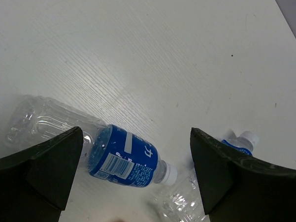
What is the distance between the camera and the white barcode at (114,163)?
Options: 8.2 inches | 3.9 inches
8.2 inches
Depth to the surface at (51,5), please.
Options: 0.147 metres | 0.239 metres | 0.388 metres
0.239 metres
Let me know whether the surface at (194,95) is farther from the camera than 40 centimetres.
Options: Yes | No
No
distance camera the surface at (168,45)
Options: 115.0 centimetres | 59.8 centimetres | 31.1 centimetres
31.1 centimetres
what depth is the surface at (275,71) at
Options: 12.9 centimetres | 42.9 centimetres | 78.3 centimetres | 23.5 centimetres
42.9 centimetres
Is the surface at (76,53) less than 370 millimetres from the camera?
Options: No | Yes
Yes
